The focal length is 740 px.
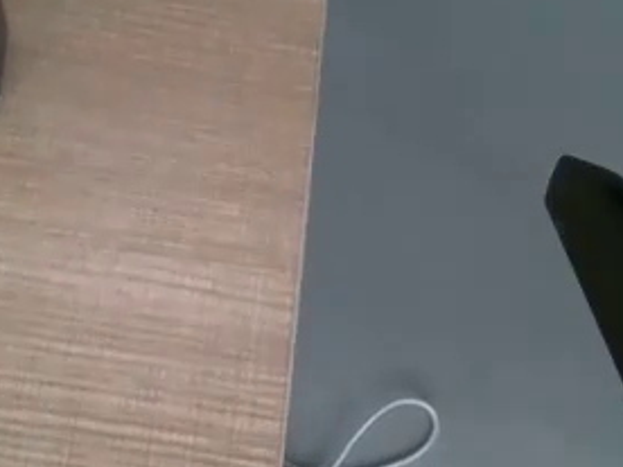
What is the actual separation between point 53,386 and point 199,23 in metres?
0.16

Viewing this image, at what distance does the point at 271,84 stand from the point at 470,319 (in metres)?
0.87

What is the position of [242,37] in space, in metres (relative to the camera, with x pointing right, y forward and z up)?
(-0.030, 0.307, 0.083)

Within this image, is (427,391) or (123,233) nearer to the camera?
(123,233)

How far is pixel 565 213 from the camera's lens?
0.13m

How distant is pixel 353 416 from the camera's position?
40.99 inches

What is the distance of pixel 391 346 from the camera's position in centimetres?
108.0

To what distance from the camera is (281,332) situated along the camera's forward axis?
0.27m

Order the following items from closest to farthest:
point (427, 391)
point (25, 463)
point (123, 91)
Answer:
1. point (25, 463)
2. point (123, 91)
3. point (427, 391)

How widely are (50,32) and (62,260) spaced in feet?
0.32

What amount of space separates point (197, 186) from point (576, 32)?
120.2cm

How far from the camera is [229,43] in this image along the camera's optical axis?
0.998ft

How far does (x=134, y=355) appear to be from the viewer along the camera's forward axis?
0.26m

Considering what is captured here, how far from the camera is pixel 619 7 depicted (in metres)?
1.40

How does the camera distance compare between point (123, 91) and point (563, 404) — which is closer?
point (123, 91)

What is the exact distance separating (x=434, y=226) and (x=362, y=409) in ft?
0.97

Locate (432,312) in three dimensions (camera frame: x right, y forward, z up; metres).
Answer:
(0.169, 1.106, -0.114)

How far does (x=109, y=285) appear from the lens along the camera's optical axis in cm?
26.1

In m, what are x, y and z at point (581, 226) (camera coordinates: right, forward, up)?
(0.041, 0.121, 0.001)

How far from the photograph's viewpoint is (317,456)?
1.02 m

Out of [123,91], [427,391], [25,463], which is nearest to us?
[25,463]

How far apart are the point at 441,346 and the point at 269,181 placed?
853 millimetres
